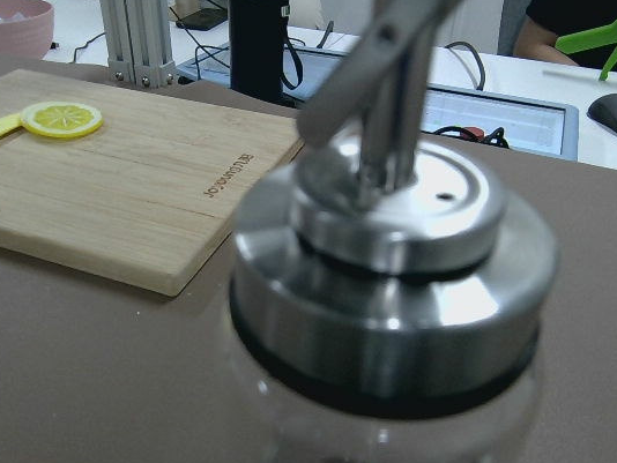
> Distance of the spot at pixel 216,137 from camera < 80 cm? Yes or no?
yes
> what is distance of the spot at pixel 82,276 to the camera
It's about 31.8 cm away.
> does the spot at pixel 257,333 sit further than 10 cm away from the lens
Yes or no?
yes
